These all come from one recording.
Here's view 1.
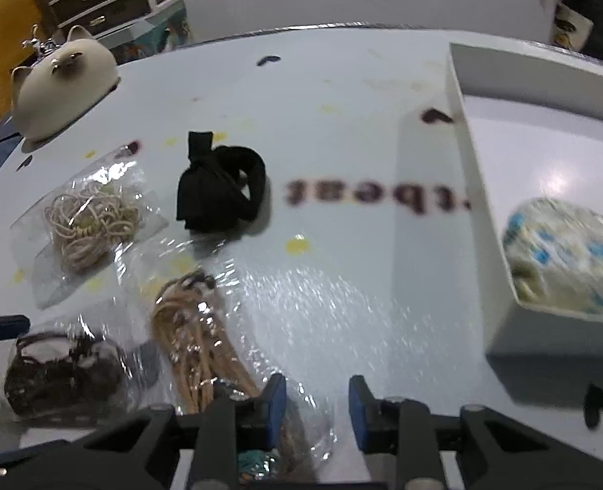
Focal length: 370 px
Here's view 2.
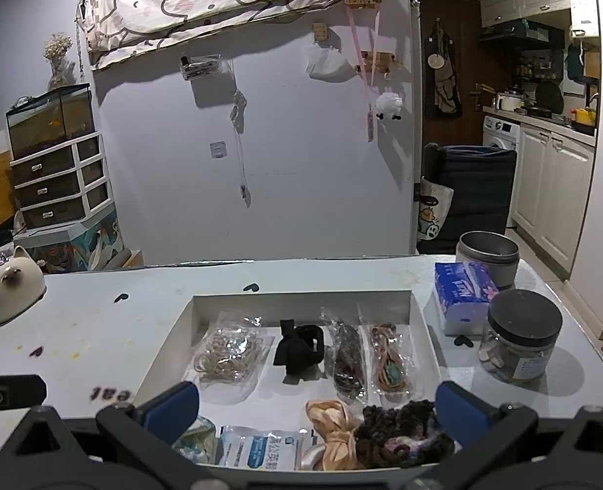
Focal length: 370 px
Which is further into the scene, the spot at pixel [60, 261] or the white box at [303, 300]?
The spot at pixel [60, 261].

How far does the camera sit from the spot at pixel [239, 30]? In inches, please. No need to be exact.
41 in.

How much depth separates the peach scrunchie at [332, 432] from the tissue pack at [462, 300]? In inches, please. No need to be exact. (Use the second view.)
5 in.

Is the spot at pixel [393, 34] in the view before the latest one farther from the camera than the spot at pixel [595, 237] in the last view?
No.

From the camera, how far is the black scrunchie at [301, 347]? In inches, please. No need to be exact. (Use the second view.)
17 in.

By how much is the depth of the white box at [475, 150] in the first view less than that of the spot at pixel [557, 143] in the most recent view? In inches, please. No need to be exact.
61 in.

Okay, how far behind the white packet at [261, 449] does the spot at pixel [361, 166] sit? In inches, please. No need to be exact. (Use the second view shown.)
36 in.

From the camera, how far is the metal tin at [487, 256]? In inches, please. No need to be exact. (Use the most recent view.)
21 in.

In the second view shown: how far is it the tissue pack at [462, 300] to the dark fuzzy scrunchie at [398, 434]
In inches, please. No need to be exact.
9 in.

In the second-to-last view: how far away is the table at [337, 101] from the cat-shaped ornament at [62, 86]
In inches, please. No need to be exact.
15 in.

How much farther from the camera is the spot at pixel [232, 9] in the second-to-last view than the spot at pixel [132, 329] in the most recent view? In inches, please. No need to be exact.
17 in.

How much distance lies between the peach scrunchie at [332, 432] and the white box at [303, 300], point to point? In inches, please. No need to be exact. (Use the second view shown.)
9 in.

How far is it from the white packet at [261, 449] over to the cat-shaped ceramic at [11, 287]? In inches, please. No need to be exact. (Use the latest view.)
25 in.

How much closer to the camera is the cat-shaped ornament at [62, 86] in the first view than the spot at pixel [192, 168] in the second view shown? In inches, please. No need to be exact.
35 in.

